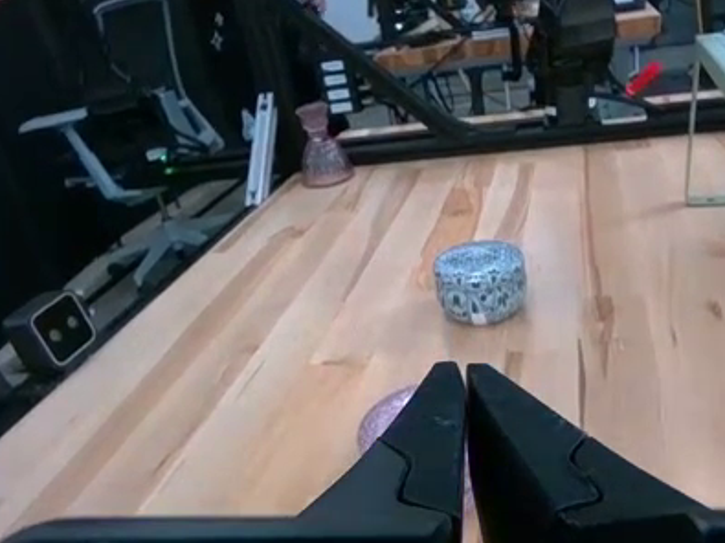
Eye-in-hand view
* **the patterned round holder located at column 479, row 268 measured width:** 5.8 centimeters
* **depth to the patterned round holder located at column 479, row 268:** 38.6 centimeters
